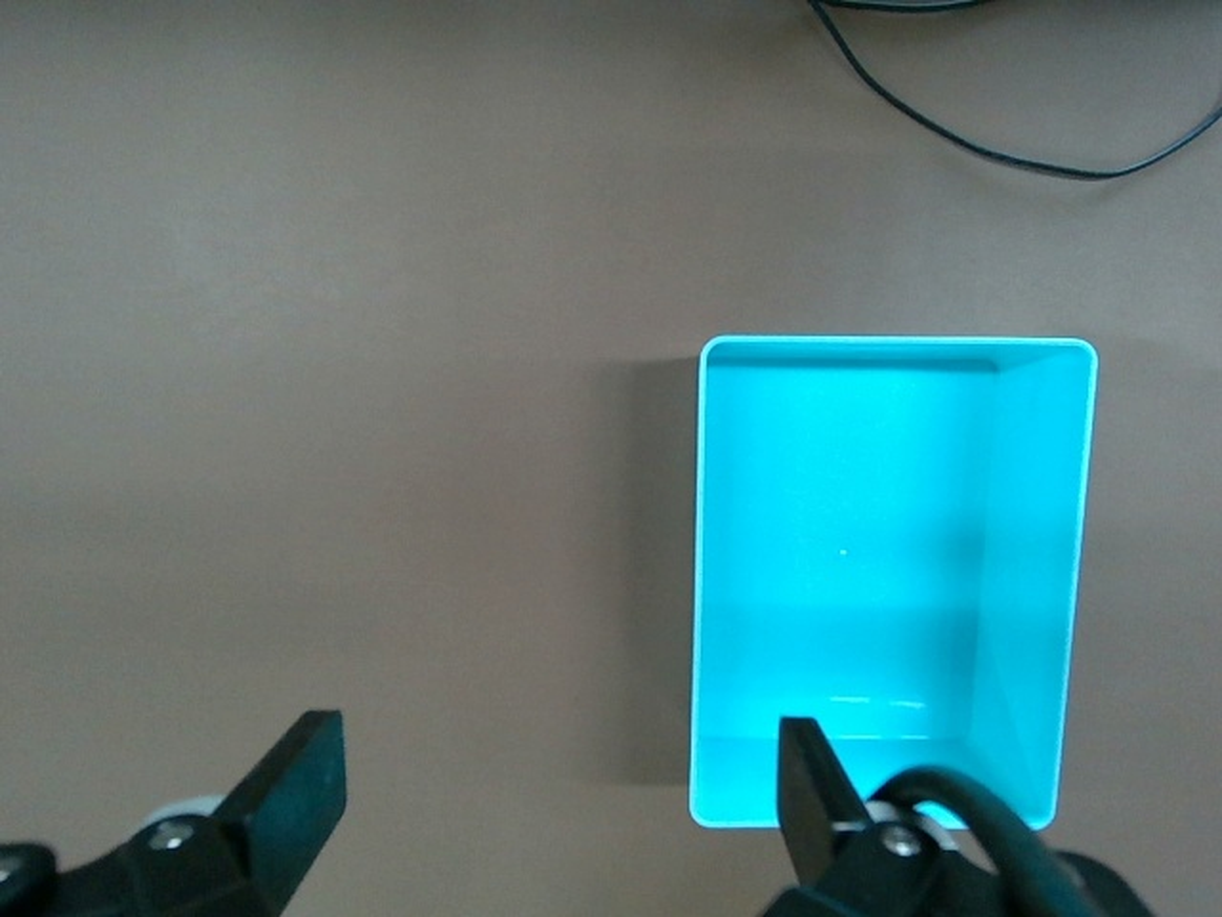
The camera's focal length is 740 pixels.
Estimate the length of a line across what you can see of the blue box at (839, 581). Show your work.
Real size ≈ 25.2 cm
Edge pixels: (696, 578), (1076, 586)
Size in the image = sqrt((1076 - 696)^2 + (586 - 578)^2) = 380 px
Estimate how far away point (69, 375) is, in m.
0.552
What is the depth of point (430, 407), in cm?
55.2
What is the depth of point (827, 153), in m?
0.526
